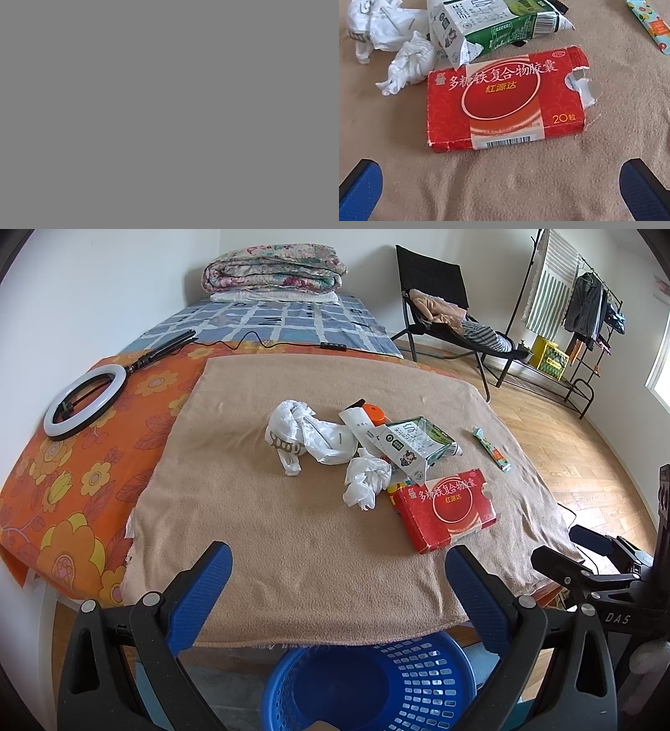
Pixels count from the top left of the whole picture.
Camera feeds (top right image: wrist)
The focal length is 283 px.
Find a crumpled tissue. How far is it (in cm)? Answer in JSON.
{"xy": [410, 67], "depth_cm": 28.2}
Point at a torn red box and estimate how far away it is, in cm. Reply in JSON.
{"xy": [507, 102], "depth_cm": 23.9}
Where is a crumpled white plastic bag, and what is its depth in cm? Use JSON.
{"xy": [378, 21], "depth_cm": 32.9}
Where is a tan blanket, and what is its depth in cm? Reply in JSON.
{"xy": [668, 132], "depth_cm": 22.5}
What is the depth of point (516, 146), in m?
0.240
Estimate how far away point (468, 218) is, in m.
0.204
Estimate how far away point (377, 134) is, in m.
0.267
